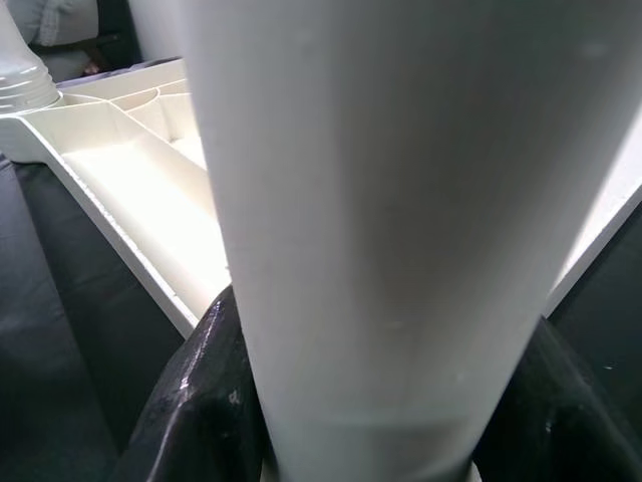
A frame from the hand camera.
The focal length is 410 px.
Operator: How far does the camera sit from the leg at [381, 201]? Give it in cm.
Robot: roughly 4.8 cm
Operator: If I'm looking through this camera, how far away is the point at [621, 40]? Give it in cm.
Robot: roughly 4.1 cm
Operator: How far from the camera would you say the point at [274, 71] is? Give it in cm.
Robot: roughly 4.4 cm
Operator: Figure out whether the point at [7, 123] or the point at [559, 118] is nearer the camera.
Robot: the point at [559, 118]
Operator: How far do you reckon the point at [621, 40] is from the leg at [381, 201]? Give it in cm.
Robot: roughly 2.9 cm
